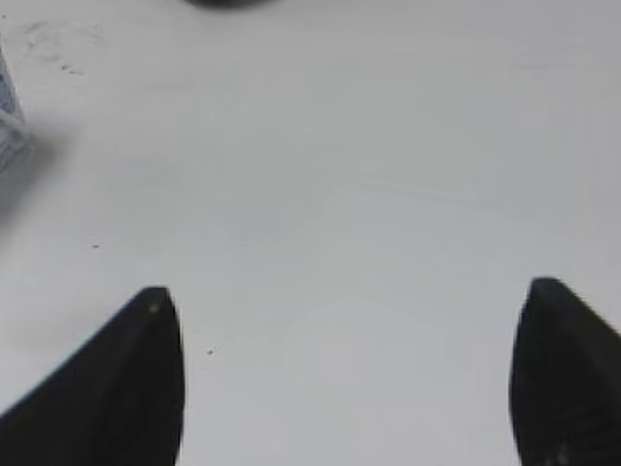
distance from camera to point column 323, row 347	13.7 inches
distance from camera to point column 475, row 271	14.3 inches
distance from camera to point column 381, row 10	18.6 inches
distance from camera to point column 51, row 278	14.9 inches
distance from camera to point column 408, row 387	13.2 inches
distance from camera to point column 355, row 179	15.7 inches
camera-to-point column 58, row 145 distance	16.6 inches
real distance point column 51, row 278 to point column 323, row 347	5.0 inches
